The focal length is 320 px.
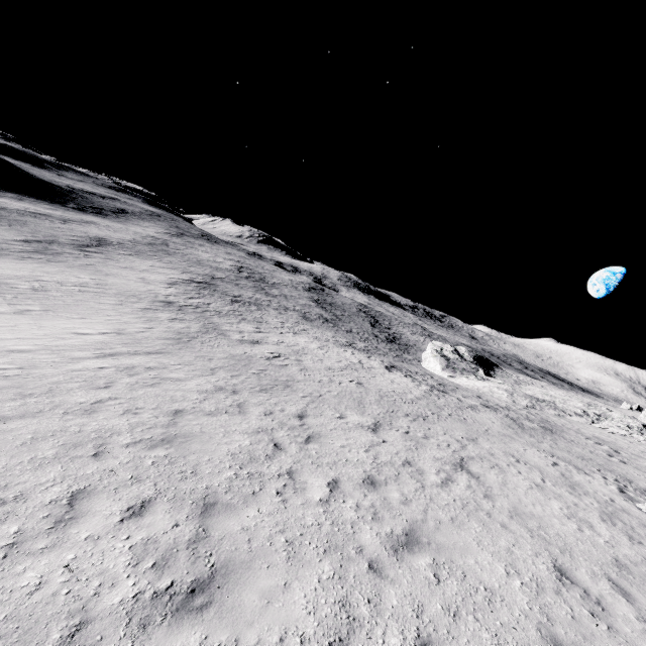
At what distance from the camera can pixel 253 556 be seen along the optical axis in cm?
512

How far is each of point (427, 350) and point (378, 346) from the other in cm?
786

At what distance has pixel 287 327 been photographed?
3922 centimetres

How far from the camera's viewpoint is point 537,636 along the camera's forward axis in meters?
4.86

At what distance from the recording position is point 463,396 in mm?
26766

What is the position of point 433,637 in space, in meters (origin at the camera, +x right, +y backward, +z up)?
(1.54, -4.49, -4.37)

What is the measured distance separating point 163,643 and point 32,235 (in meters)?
60.5

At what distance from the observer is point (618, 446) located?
21.3m

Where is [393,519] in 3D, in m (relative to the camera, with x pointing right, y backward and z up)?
(1.50, -6.92, -4.20)

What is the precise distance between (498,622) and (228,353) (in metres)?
16.3

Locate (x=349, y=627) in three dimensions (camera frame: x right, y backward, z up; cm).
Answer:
(36, -436, -410)

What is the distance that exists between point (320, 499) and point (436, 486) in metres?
3.74

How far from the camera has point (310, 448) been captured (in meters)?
9.27

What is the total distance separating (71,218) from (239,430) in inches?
3277

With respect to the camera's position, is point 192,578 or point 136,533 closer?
point 192,578

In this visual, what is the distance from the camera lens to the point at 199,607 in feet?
13.6

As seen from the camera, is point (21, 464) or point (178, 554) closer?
point (178, 554)

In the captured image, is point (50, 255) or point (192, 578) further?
point (50, 255)

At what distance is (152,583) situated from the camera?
4.33m

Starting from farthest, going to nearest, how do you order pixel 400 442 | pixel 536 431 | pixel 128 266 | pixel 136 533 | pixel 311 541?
pixel 128 266 > pixel 536 431 > pixel 400 442 > pixel 311 541 > pixel 136 533

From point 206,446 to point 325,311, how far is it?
204 feet

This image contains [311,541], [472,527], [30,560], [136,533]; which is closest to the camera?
[30,560]

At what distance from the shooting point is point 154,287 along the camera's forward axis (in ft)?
130
